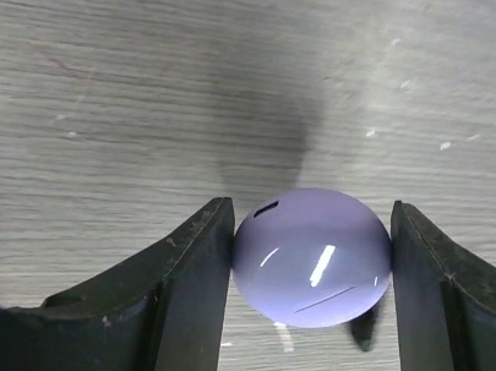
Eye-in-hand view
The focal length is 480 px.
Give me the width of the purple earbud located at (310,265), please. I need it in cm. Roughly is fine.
5
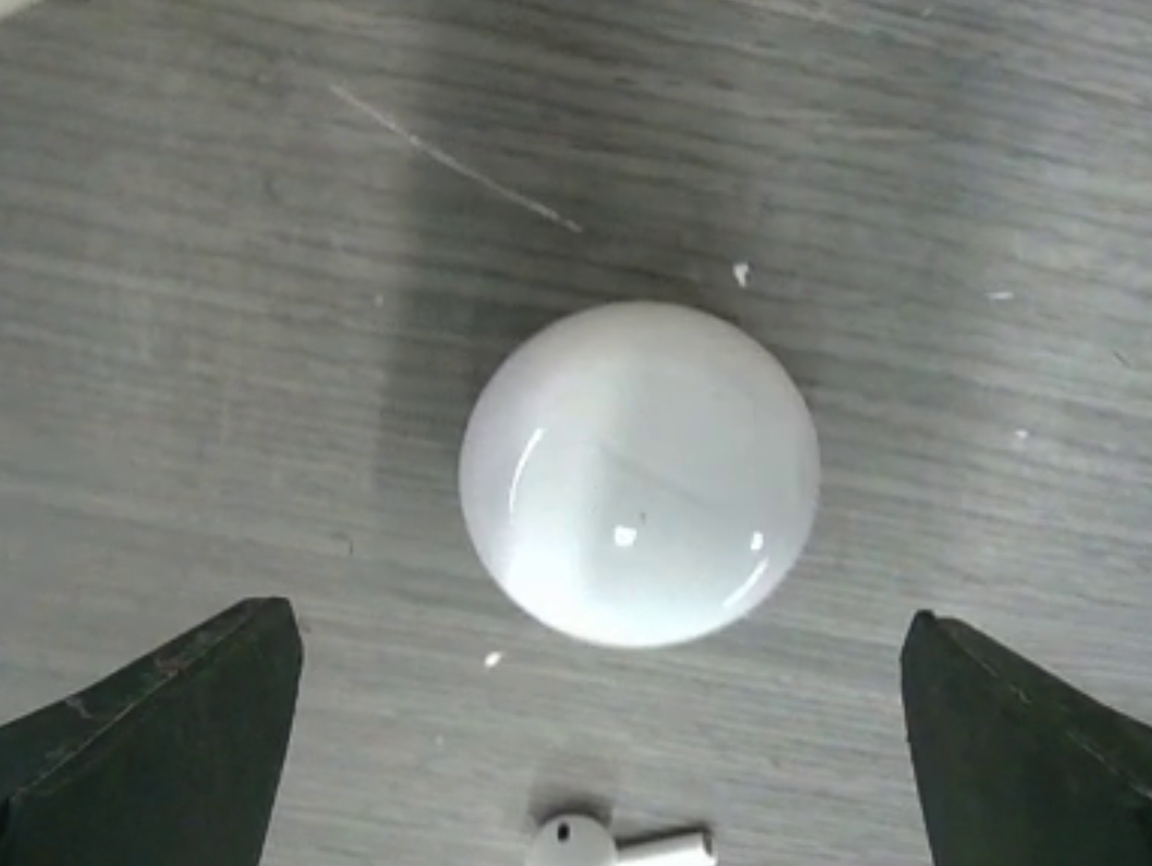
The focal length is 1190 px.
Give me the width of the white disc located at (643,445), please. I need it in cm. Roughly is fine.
5
